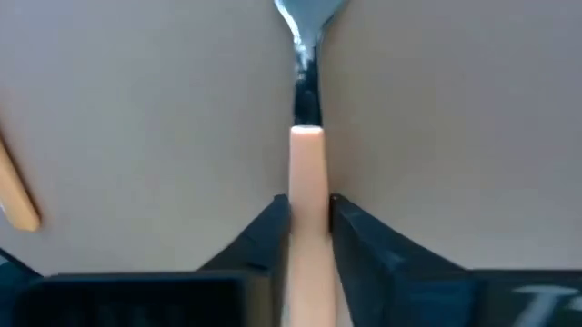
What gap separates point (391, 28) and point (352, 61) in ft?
0.046

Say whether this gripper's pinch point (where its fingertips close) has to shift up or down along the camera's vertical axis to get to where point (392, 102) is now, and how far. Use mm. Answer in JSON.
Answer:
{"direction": "up", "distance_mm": 38}

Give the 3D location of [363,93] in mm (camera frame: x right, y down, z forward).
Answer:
(24, -23, 96)

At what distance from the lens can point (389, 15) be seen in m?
0.085

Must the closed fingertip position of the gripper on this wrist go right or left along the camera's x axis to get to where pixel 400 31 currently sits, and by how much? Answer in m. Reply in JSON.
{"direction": "right", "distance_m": 0.022}

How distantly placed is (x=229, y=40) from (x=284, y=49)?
18 mm

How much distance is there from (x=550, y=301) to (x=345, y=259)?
5.7 centimetres

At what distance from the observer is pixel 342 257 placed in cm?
9.3

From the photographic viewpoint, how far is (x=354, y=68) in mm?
93

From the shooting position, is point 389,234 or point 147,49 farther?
point 147,49

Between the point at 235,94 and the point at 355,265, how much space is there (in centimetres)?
6.6

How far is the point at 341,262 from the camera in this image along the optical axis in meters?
0.093

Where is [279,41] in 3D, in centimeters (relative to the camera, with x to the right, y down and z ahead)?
(-0.3, -3.7, 9.1)

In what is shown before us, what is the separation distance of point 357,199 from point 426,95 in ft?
0.146

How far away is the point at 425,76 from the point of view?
0.295ft

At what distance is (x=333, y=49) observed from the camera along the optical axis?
0.302 ft

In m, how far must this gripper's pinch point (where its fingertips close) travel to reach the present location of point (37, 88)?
0.121

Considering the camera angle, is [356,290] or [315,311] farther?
[315,311]

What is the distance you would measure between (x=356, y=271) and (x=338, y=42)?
0.067 meters

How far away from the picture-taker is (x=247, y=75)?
0.098m

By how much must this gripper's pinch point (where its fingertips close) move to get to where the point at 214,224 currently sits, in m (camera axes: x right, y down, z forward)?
(-0.043, 0.008, 0.021)

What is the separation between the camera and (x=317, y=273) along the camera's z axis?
0.102 metres

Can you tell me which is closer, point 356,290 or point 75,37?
point 356,290

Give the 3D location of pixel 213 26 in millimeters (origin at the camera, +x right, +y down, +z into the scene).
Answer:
(-24, -43, 93)

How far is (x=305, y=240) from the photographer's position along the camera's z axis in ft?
0.327
